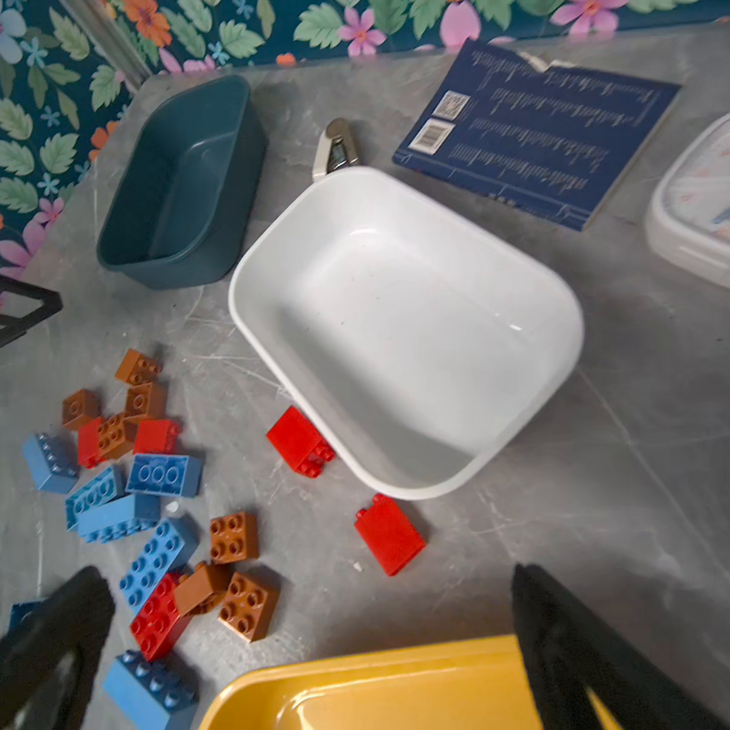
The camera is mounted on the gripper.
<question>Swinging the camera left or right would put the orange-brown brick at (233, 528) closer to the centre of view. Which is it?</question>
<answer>left</answer>
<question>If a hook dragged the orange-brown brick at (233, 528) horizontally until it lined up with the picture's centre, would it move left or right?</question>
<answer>right</answer>
